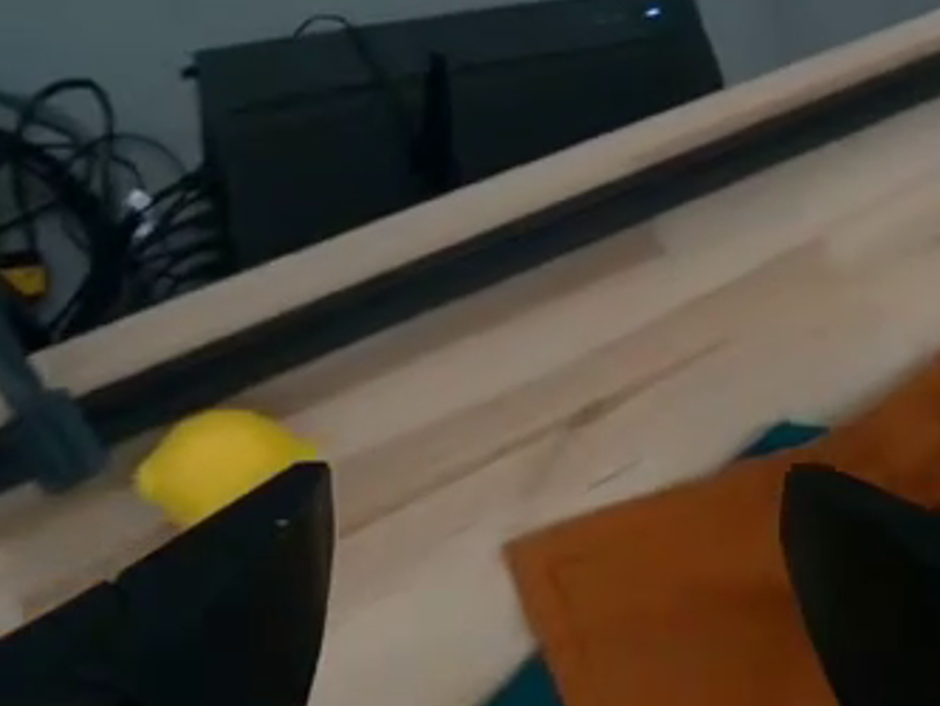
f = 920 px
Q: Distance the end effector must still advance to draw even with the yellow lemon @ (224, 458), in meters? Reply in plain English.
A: The approach depth from the fingertips to the yellow lemon @ (224, 458) is about 0.181 m.
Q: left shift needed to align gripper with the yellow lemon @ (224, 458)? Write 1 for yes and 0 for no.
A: 1
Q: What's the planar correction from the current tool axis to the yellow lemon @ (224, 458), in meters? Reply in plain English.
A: The alignment correction needed for the yellow lemon @ (224, 458) in the gripper's frame is 0.097 m to the left and 0.082 m down.
